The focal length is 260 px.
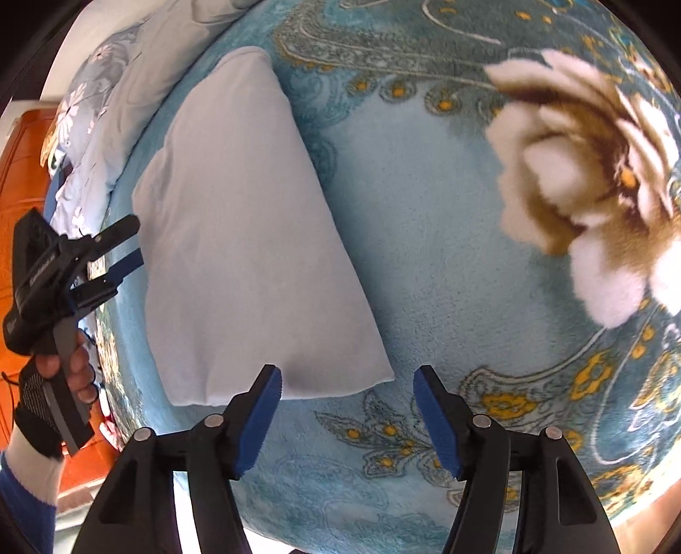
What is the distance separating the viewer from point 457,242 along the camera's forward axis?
10.9 cm

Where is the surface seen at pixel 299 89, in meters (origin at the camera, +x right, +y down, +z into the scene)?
(-0.030, -0.140, 0.137)

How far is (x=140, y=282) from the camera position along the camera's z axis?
0.895ft

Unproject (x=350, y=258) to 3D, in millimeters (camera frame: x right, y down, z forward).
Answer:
(3, -19, 134)

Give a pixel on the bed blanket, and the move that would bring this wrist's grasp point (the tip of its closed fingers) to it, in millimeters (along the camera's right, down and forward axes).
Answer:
[425, 238], offset (37, -63, -14)

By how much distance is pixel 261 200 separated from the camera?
0.141 m

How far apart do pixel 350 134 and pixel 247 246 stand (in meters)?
0.088

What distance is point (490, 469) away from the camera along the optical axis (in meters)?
0.050

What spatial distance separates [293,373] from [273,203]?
0.096 metres

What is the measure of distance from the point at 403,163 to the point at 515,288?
0.079 meters

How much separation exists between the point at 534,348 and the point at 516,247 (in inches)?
1.85

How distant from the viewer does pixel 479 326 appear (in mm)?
108

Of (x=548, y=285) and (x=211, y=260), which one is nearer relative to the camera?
(x=548, y=285)

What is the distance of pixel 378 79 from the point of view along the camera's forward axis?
11.3 centimetres

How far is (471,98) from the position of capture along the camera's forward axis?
94 mm

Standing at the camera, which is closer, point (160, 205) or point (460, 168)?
point (460, 168)

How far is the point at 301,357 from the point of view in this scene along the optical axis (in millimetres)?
138

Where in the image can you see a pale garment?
[251, 238]

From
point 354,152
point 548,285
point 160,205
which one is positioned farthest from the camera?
point 160,205
